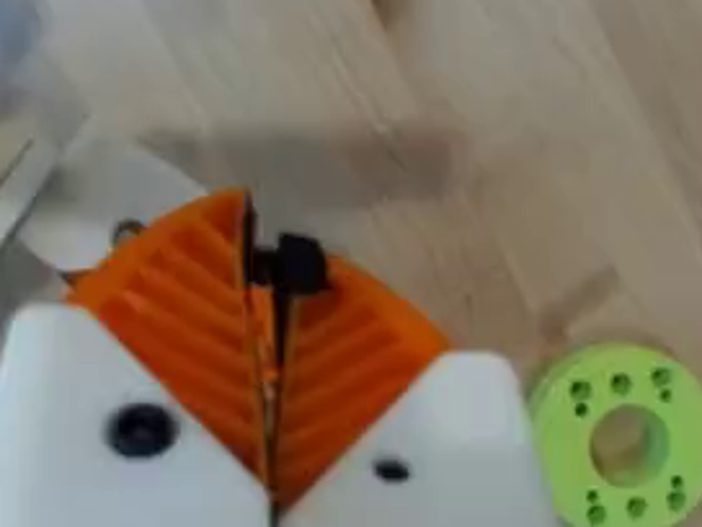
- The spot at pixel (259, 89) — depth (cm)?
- 41.8cm
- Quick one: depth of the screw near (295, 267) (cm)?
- 18.1cm
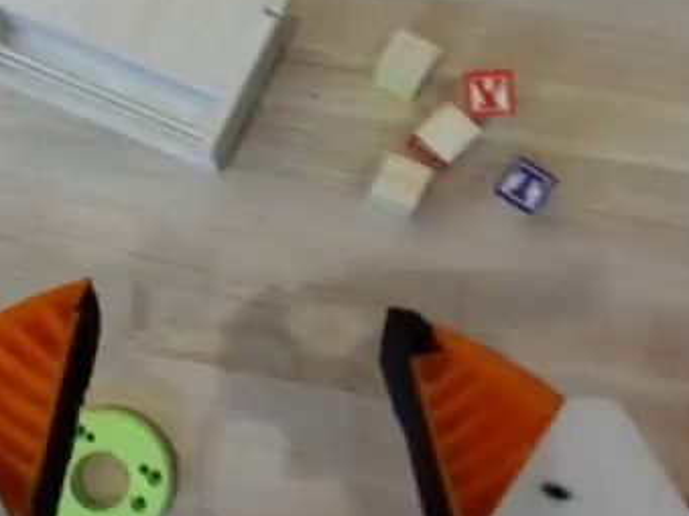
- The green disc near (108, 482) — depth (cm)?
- 45.2cm
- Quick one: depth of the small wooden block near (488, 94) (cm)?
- 48.6cm
